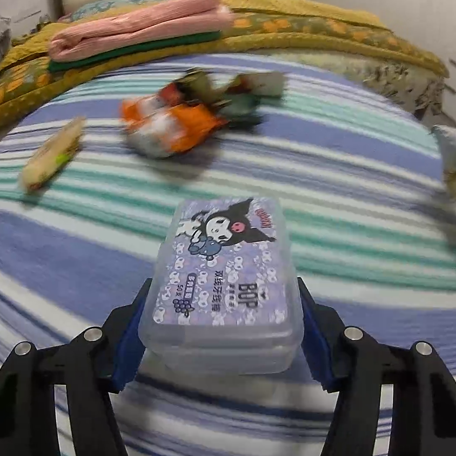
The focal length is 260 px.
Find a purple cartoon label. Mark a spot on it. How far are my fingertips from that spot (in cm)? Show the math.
Where the fingertips would meet: pixel (223, 289), depth ~ 13.1 cm
Purple cartoon label: pixel (225, 272), depth ~ 9.9 cm
Ahead = object depth - fingertip depth = 9.9 - 13.1 = -3.2 cm
Right of the fingertips ~ 0.1 cm
Down from the fingertips ~ -1.5 cm
Total distance = sqrt(ahead**2 + right**2 + down**2) = sqrt((-3.2)**2 + 0.1**2 + (-1.5)**2) = 3.5 cm
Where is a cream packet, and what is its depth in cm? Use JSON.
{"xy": [53, 155], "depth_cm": 19.3}
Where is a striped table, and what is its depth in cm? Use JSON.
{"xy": [57, 259], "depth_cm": 15.3}
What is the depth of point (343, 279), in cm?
15.0
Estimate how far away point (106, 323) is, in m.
0.082
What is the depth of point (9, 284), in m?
0.137
